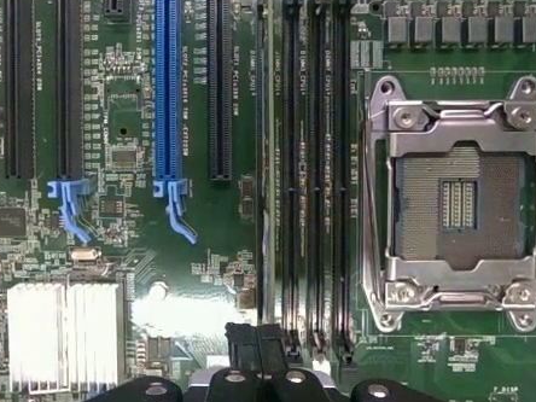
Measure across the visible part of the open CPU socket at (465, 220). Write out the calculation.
Actual size ≈ 8.3 cm
Edges: (465, 100), (465, 309)
Apparent size = 309 − 100 = 209 px
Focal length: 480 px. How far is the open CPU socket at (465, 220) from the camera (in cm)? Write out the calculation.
Distance = focal length × actual size ÷ apparent size = 480 × 8.3 ÷ 209 = 19.1 cm
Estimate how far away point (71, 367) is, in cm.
19.0
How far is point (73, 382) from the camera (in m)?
0.192
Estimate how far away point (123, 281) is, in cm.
19.7
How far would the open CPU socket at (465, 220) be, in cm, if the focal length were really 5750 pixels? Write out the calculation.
Distance = focal length × actual size ÷ apparent size = 5750 × 8.3 ÷ 209 = 228.3 cm
